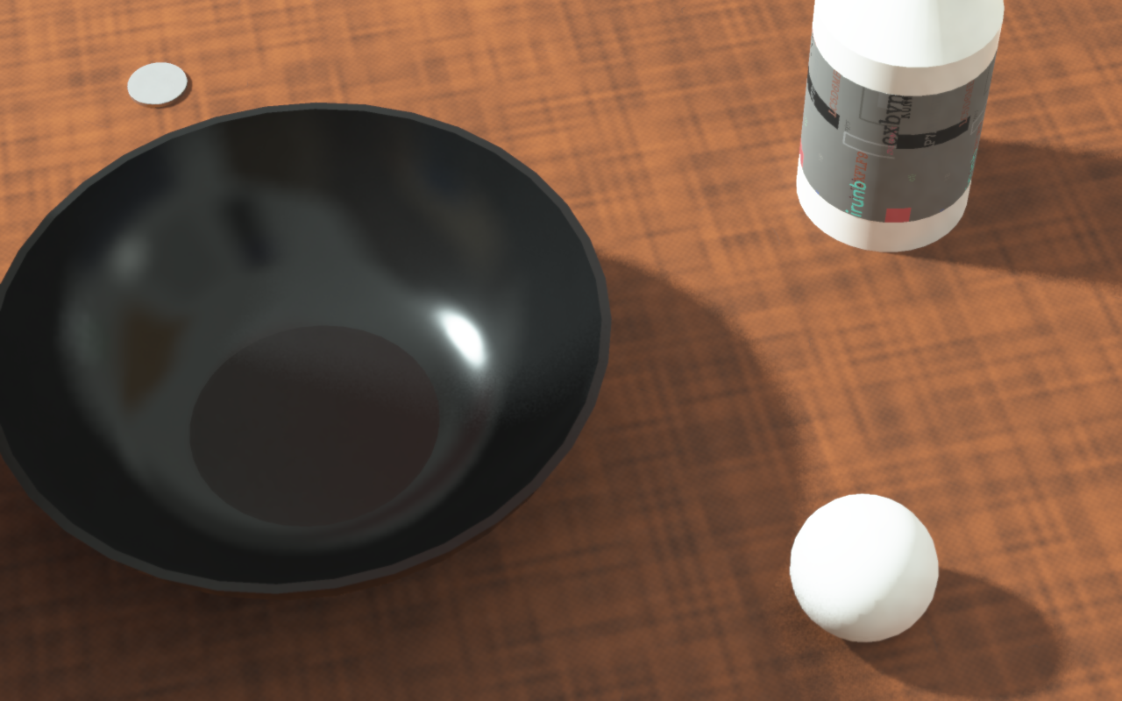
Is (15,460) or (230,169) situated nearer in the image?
(15,460)

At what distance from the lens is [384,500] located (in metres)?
0.666

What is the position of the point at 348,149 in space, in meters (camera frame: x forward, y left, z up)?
(0.709, 0.070, 0.066)

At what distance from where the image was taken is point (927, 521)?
663 mm

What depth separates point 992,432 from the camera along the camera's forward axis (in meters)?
0.683

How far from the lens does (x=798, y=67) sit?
0.787 m

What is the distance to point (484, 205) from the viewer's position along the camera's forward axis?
69.8cm

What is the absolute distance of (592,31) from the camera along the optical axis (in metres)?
0.801

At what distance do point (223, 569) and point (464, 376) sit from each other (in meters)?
0.106

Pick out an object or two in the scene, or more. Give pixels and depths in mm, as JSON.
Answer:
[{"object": "coin", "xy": [157, 85], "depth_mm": 784}]

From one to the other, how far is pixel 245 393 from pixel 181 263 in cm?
5.0

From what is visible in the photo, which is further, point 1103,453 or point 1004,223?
point 1004,223

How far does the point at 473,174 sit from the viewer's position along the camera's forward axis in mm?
698

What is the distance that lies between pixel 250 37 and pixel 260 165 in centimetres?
10.9

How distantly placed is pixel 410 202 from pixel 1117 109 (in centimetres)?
25.9

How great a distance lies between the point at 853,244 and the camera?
0.732 metres

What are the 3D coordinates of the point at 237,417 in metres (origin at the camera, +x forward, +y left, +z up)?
(0.687, 0.103, -0.021)
